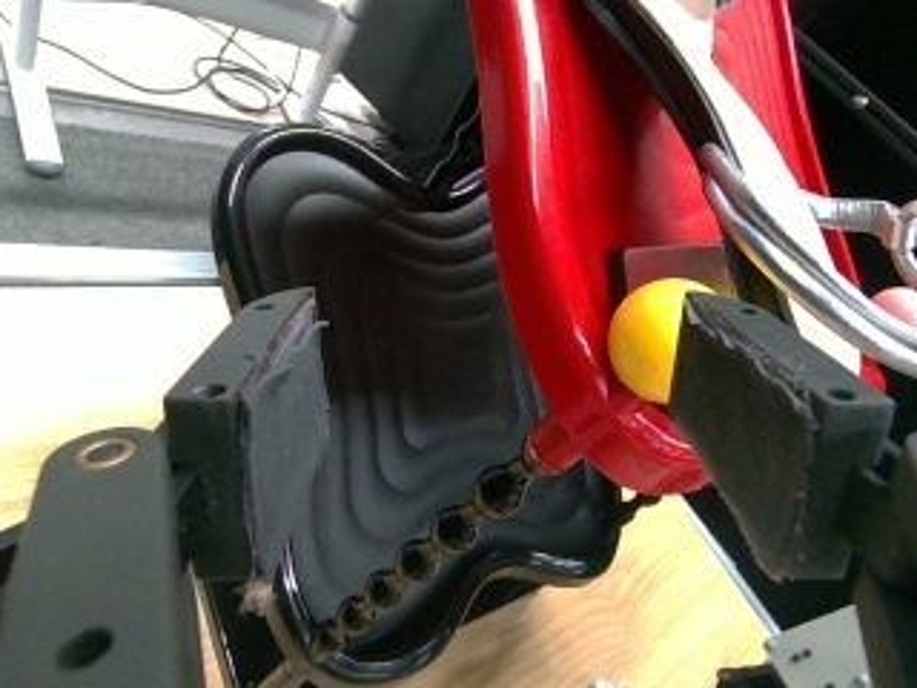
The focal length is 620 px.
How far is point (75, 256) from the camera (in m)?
1.216
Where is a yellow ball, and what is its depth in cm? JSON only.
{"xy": [643, 339], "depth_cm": 15.4}
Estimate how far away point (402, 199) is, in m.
0.399
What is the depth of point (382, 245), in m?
0.384
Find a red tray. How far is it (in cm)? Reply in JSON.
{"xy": [557, 184], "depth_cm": 17.7}
